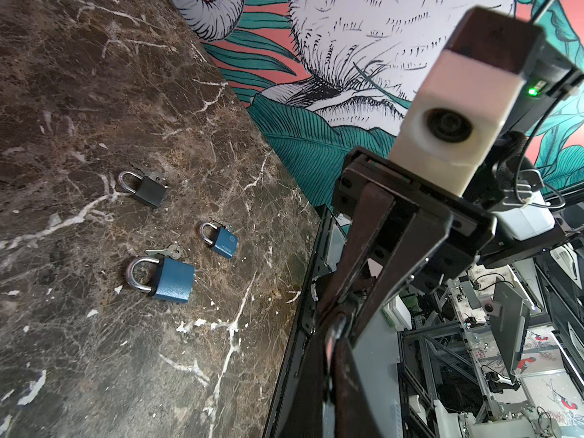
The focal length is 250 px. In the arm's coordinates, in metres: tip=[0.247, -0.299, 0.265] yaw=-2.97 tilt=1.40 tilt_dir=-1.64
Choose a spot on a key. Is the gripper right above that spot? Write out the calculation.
Key: at (162, 252)
Where the gripper would land: (62, 427)
Error right in the image ≈ 0.002 m
Error up in the image ≈ 0.161 m
Image right, in the arm's axes = (cos(yaw), sin(yaw)) = (cos(-2.97), sin(-2.97)) = (-0.985, -0.171)
Image up, in the arm's axes = (-sin(yaw), cos(yaw)) = (0.171, -0.985)
Move = error right × image right + error up × image up = 0.002 × (-0.985, -0.171) + 0.161 × (0.171, -0.985) = (0.026, -0.159) m
Target = tip + move = (0.247, -0.299) + (0.026, -0.159) = (0.273, -0.458) m
Length of the move = √(0.026² + (-0.159)²) = 0.161 m
Lined up (within 0.02 m)? 0.161 ≥ 0.02, so no
